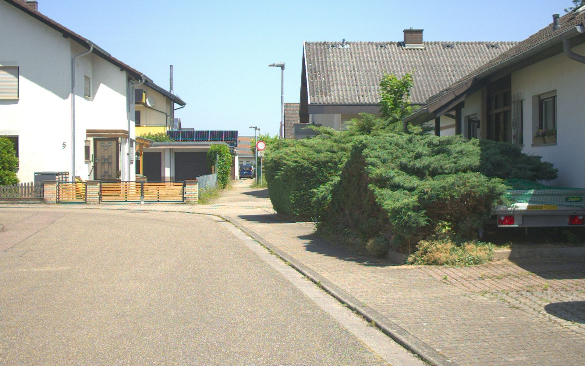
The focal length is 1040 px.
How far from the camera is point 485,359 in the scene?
8180 millimetres

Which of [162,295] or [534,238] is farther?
[534,238]

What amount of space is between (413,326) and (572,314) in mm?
1632

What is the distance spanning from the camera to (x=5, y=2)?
139ft

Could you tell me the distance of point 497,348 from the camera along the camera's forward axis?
8.70m

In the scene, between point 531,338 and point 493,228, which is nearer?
point 531,338

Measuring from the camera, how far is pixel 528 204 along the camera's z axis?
1568 centimetres

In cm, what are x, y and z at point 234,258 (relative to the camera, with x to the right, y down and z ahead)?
(-92, 128, 1703)

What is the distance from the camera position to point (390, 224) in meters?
16.7

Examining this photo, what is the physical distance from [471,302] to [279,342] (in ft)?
9.94

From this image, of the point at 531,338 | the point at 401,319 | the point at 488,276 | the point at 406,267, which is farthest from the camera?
the point at 406,267

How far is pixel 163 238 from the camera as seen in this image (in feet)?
68.2

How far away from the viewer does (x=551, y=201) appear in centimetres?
1565

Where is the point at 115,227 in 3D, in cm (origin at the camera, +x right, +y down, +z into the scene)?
(-413, 112, 2454)

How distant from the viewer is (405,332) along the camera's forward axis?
9504 mm

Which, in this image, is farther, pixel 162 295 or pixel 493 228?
pixel 493 228

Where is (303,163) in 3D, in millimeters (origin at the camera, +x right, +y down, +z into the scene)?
(312, -403, 26254)

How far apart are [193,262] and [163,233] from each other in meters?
6.36

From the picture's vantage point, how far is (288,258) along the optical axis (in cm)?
1739

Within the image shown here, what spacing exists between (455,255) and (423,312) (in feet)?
14.7

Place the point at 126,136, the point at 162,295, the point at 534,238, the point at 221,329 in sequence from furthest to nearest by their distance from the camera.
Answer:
the point at 126,136, the point at 534,238, the point at 162,295, the point at 221,329

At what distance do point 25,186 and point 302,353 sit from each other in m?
32.5

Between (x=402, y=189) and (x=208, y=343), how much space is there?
8.11 meters
